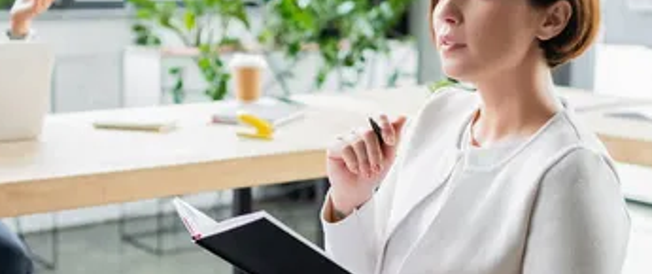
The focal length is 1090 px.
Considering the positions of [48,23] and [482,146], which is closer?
[482,146]

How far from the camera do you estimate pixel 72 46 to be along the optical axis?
4.23m

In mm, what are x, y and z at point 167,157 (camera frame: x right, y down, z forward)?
(-280, 37, 1918)

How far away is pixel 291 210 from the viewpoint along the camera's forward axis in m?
4.70

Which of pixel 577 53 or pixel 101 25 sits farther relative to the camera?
pixel 101 25

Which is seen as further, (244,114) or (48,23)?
(48,23)

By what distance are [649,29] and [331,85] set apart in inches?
54.7

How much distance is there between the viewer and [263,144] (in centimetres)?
208

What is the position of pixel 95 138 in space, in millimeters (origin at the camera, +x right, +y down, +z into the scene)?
(-450, 4, 2116)

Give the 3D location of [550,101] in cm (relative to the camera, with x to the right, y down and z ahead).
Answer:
(26, -4, 129)

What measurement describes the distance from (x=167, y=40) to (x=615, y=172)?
11.5 ft

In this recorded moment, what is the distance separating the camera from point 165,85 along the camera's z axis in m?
4.20

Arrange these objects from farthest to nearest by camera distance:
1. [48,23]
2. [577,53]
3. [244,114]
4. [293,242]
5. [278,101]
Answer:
[48,23] > [278,101] > [244,114] > [577,53] > [293,242]

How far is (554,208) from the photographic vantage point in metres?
1.12

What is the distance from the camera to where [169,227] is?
14.6 feet

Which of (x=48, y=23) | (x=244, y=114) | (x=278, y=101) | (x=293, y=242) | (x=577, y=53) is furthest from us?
(x=48, y=23)

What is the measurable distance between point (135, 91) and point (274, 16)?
2.31 ft

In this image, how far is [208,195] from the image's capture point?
475cm

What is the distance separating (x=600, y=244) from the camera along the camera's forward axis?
3.60 feet

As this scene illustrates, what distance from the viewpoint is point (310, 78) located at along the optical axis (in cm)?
469

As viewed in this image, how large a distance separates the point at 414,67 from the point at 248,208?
2879 mm

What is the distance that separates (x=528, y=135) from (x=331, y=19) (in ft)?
10.5

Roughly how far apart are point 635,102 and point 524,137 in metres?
1.56
